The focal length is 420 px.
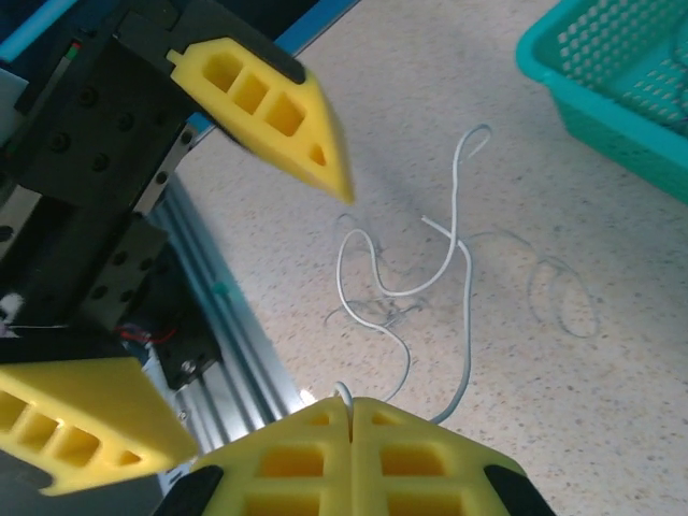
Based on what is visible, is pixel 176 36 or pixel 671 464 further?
pixel 671 464

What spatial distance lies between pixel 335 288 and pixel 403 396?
0.128 meters

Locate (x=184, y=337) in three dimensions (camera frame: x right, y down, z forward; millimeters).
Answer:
(-183, 85, 476)

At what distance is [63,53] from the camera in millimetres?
131

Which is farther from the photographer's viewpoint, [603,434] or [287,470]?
[603,434]

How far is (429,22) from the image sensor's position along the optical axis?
1.770ft

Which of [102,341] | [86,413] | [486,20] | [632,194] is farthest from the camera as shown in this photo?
[486,20]

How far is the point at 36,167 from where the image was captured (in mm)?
123

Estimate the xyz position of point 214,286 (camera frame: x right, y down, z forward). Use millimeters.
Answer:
(-156, 29, 501)

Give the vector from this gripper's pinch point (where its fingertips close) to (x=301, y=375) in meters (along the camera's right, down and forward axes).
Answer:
(-0.044, 0.076, 0.316)

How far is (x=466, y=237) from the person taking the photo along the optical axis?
0.401 meters

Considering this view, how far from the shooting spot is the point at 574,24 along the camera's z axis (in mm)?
339

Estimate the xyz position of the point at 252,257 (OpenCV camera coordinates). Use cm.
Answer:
(-11.0, -0.6, 49.5)

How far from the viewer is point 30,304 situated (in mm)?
145

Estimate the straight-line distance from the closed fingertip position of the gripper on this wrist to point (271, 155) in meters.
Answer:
0.084

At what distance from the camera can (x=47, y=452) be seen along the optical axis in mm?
119

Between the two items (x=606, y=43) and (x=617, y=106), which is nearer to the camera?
(x=617, y=106)

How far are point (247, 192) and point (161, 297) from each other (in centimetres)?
17.1

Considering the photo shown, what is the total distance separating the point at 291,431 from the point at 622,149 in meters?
0.367

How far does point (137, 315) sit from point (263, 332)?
13.4 centimetres

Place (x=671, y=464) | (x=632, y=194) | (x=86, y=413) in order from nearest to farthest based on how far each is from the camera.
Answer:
(x=86, y=413), (x=671, y=464), (x=632, y=194)

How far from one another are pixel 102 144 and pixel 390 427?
0.127 meters

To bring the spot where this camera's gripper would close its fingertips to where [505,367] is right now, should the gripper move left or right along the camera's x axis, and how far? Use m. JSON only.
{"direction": "right", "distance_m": 0.129}

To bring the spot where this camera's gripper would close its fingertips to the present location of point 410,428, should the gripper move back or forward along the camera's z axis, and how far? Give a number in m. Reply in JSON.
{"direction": "back", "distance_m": 0.018}

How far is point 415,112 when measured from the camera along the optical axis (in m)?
0.487

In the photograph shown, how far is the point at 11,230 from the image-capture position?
13.3 cm

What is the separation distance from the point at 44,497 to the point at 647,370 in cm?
57.1
